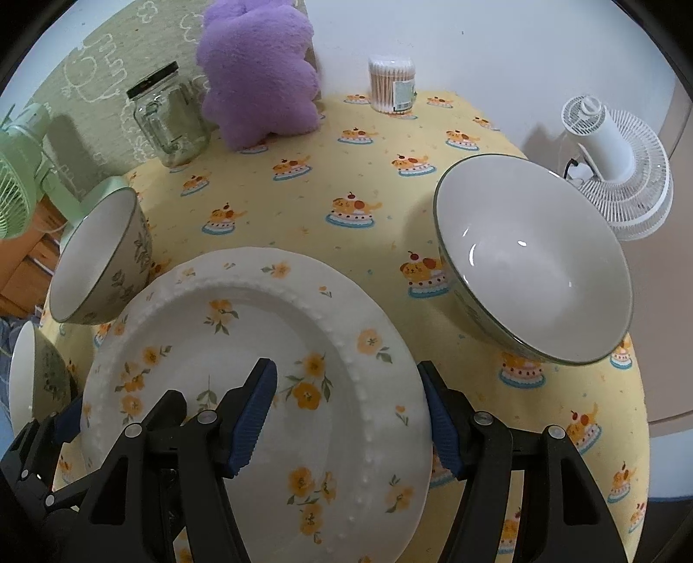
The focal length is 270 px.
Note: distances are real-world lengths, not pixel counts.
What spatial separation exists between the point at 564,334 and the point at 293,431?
0.522ft

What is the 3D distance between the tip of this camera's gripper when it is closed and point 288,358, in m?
0.031

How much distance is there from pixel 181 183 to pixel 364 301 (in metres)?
0.278

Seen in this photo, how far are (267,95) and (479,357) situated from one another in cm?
29.7

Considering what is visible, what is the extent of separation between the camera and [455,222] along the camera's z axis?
0.402ft

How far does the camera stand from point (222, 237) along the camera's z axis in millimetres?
205

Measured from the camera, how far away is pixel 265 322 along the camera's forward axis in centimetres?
14.0

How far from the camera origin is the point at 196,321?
5.66 inches

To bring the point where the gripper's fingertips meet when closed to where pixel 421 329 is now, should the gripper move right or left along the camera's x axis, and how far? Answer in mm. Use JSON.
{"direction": "right", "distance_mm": 45}

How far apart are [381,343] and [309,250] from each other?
103 millimetres

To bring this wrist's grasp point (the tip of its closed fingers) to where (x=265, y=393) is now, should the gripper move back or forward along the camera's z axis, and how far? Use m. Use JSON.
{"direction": "back", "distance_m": 0.030}

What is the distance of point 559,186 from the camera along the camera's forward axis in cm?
11.6

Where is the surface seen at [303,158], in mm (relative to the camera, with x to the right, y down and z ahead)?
(-41, -138, 239)

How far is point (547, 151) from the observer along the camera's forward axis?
0.427 meters

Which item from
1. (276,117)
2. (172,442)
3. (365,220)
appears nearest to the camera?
(172,442)

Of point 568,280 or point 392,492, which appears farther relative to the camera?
point 568,280

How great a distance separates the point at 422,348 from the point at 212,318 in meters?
0.126

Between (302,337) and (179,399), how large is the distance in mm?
81

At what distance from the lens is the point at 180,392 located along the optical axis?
0.124 m

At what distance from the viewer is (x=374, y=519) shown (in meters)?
0.071

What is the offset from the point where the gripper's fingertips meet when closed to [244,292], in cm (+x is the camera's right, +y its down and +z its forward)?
(-5.5, -3.9, 0.9)

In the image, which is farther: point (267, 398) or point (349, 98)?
point (349, 98)

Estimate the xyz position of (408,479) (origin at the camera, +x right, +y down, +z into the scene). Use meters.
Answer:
(0.023, 0.066, 0.078)

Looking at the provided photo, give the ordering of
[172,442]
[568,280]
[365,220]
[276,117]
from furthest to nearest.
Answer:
[276,117] → [365,220] → [568,280] → [172,442]

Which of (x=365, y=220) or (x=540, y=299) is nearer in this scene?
(x=540, y=299)

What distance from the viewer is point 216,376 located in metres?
0.138

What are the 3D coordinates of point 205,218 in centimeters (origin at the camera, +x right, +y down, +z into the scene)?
(-13.0, -7.3, 21.8)
